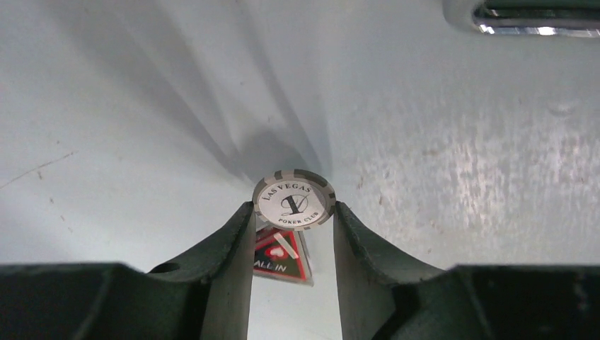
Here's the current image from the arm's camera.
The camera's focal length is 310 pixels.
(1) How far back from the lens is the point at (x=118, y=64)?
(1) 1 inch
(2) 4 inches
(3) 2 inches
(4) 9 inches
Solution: 2
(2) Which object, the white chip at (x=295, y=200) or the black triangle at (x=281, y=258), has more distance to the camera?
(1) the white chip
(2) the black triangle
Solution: 2
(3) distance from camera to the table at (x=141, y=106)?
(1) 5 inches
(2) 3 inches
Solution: 1
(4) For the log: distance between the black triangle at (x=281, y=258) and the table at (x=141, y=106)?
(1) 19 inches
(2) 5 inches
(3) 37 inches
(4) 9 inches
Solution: 2
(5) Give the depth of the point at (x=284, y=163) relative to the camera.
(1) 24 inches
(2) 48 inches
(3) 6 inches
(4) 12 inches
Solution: 3
